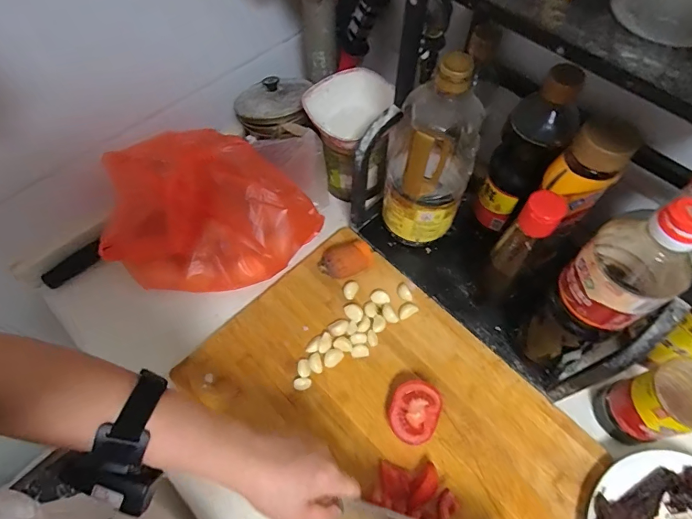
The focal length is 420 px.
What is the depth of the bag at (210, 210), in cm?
55.8
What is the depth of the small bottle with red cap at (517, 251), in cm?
46.8
